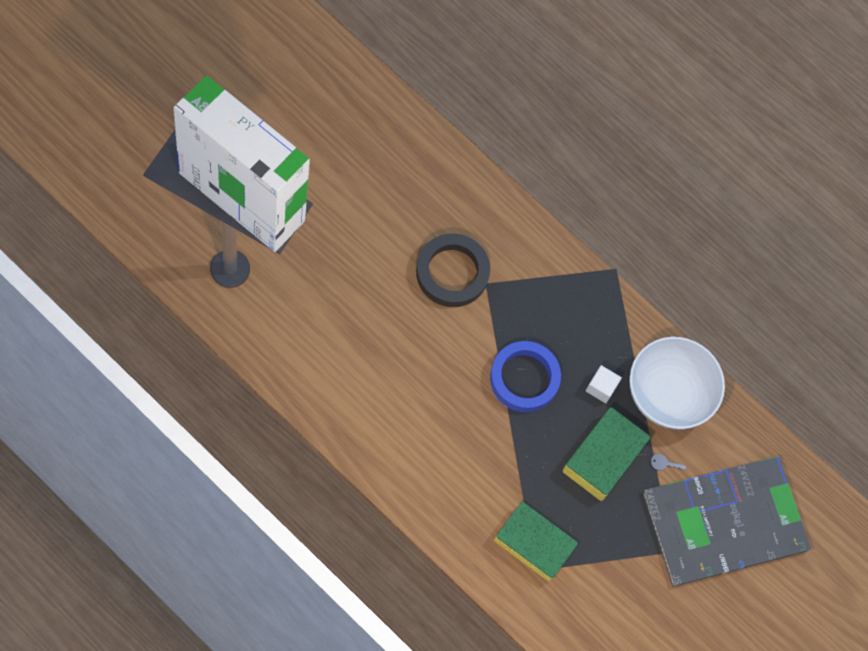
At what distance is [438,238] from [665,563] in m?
0.595

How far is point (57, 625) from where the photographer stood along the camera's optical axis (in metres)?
3.380

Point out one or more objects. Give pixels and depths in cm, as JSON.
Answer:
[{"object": "sponge", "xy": [536, 542], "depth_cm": 264.1}, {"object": "box", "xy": [241, 163], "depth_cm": 227.6}]

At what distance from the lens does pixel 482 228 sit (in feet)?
9.284

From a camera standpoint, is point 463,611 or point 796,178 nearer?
point 463,611

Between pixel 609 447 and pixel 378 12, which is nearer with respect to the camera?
pixel 609 447

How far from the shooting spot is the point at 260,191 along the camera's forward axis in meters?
2.308

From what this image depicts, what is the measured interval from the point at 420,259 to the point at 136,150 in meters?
0.471

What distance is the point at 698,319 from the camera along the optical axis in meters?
3.704

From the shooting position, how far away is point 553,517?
2.687 meters

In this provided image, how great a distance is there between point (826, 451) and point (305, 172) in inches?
66.35

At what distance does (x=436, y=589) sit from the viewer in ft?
11.384

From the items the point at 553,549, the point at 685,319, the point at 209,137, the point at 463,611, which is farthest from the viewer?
the point at 685,319

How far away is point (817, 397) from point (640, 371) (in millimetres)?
1031

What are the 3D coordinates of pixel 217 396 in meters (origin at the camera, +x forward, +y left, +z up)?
(3.555, 0.421, -0.137)

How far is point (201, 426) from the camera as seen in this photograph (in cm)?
353.1

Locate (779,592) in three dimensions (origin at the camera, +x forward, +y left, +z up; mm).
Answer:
(2682, -506, -392)

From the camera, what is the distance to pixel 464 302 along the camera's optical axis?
2.767 m
